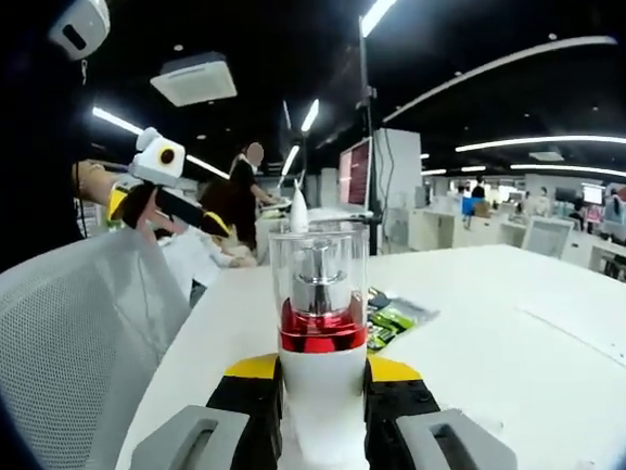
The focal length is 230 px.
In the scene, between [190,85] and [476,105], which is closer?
[190,85]

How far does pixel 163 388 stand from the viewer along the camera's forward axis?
0.17 meters

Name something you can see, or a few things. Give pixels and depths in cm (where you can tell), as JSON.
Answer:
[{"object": "grey mesh chair", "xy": [61, 350]}, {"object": "bottle", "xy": [320, 338], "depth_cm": 8.3}]

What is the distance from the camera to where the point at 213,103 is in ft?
10.74

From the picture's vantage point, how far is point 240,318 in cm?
33.9

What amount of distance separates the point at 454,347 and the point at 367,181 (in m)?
0.55

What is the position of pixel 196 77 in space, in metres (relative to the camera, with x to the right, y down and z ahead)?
(-1.420, -1.930, 2.026)

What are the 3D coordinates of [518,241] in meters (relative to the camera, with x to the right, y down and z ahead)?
(2.030, 0.017, 1.600)

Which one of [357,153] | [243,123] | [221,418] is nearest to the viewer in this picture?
[221,418]

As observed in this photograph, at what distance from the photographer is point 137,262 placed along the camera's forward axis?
294mm

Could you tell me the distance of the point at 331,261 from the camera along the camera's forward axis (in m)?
0.09

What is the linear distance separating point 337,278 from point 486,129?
5.46 m

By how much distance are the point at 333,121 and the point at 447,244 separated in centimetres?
326.6

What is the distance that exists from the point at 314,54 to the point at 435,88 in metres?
1.88

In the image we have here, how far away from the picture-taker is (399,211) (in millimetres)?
4265

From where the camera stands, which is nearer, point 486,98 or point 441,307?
point 441,307

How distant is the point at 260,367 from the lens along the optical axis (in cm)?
8.6

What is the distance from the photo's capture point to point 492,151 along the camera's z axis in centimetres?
419.9
